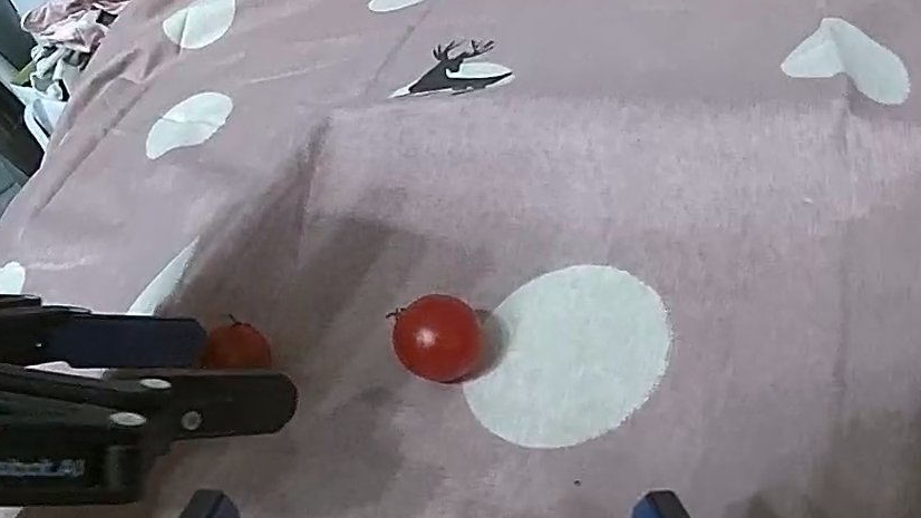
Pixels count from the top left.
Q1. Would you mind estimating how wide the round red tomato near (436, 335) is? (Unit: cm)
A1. Side to side, the width of the round red tomato near (436, 335) is about 3 cm.

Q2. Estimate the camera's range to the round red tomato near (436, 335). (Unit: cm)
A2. The round red tomato near (436, 335) sits 22 cm from the camera.

